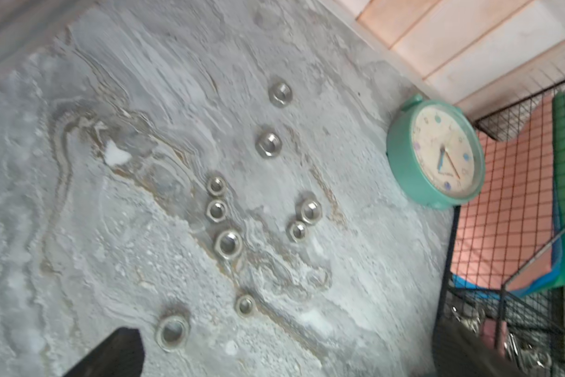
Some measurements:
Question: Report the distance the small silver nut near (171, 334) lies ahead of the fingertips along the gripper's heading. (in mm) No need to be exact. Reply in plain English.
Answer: Moving straight along its axis, the tool tip reaches the level of the small silver nut near (171, 334) after 96 millimetres.

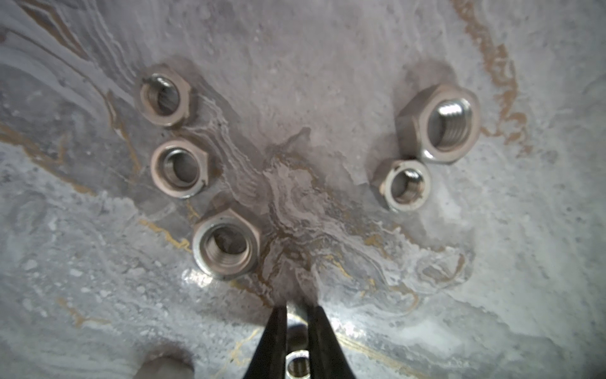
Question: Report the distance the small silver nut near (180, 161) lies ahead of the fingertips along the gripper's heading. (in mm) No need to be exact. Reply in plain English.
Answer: Moving straight along its axis, the tool tip reaches the level of the small silver nut near (180, 161) after 12 millimetres.

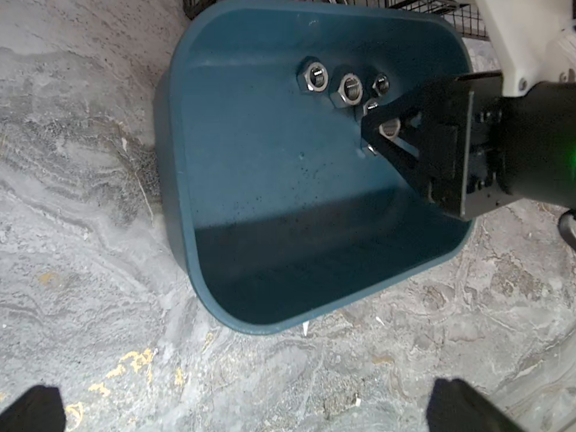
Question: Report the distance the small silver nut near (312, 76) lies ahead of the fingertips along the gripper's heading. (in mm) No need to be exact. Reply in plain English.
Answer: Moving straight along its axis, the tool tip reaches the level of the small silver nut near (312, 76) after 224 millimetres.

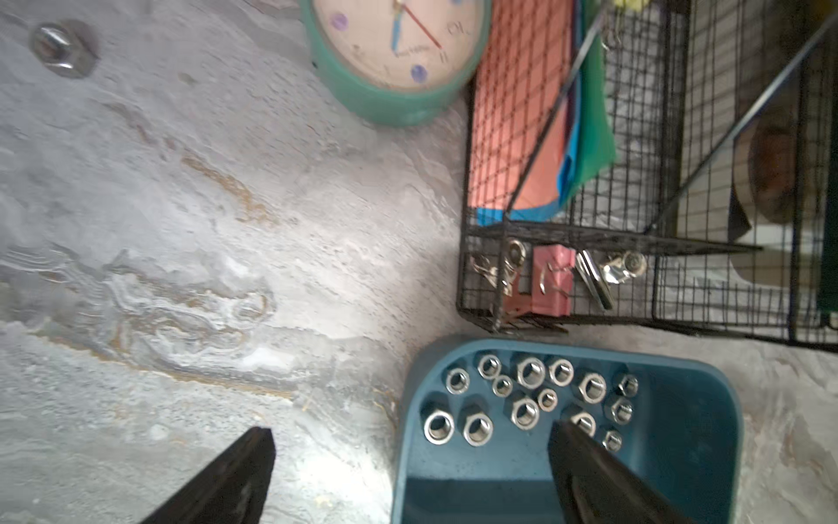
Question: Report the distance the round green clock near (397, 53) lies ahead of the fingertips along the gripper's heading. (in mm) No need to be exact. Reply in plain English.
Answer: Moving straight along its axis, the tool tip reaches the level of the round green clock near (397, 53) after 165 millimetres.

